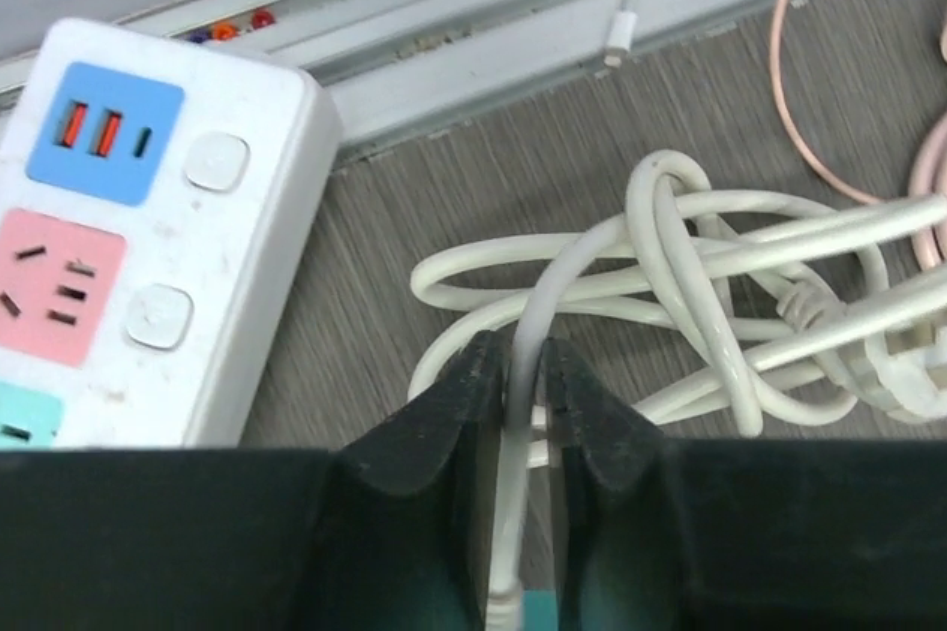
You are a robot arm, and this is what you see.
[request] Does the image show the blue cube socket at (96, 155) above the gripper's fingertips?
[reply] Yes.
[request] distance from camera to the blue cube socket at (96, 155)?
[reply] Approximately 166 mm.
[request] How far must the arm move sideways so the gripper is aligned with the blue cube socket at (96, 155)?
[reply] Left 110 mm.
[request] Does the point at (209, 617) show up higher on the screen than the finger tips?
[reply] No.
